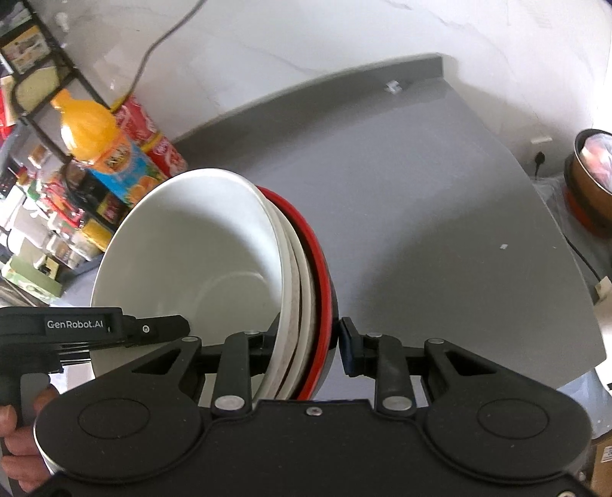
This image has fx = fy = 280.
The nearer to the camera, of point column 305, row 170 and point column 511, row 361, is point column 511, row 361.
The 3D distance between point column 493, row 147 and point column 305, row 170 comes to 264mm.
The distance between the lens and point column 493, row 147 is 302mm.
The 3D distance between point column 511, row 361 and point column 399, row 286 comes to 132mm.
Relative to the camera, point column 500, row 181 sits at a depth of 277mm.
